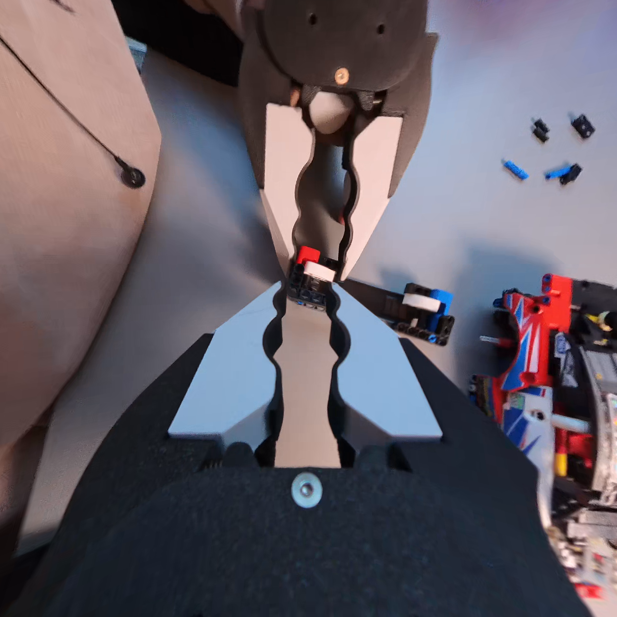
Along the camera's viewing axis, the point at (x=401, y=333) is 206 mm out.
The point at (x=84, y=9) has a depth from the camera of 134 mm.
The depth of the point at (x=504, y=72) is 253 mm.
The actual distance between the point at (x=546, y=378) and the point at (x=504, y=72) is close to 291 mm.
